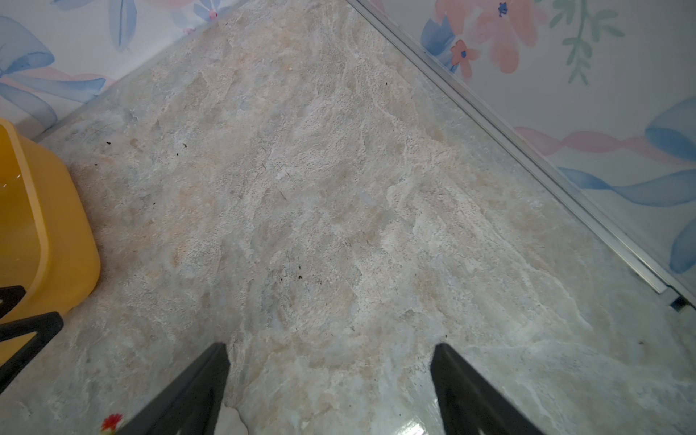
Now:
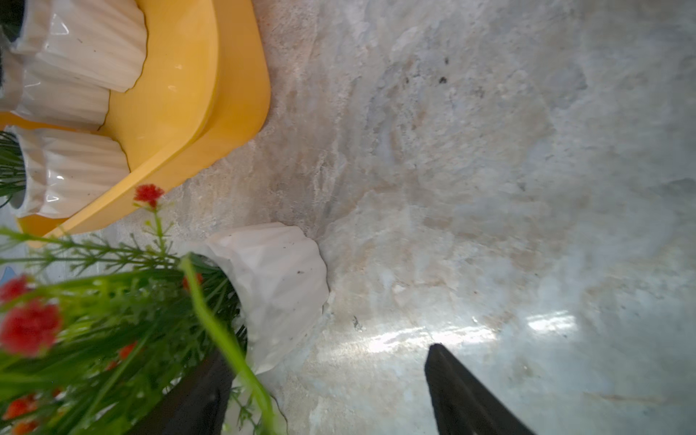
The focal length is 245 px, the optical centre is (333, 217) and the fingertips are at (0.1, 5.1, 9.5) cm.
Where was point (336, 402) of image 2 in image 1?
out of view
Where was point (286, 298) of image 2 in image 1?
out of view
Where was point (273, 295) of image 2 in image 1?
out of view
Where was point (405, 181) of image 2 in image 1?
[292, 340]
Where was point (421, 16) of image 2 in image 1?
[282, 245]
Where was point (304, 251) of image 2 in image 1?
[226, 423]
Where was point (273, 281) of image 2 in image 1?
out of view
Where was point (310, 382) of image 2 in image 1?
out of view
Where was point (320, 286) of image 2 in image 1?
out of view
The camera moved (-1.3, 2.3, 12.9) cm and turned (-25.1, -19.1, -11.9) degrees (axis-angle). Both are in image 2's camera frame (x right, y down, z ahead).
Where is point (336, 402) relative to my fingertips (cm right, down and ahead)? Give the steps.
In image 1: out of view, so can't triangulate
Estimated depth ≈ 22.0 cm
Right of the camera ≈ 0.3 cm
Down from the camera ≈ 15.6 cm
From the fingertips = (right, down, depth) - fingertips = (0.3, 15.6, 22.0) - (0.1, 5.1, 9.5) = (0.2, 10.5, 12.5) cm
Would closing now pinch that exact spot? no
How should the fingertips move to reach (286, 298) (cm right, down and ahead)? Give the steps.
In image 1: out of view, so can't triangulate
Estimated depth ≈ 15.7 cm
Right of the camera ≈ -3.0 cm
Down from the camera ≈ 4.8 cm
From the fingertips = (right, down, depth) - fingertips = (-3.0, 4.8, 15.7) - (0.1, 5.1, 9.5) = (-3.1, -0.3, 6.2) cm
Would closing now pinch that exact spot? no
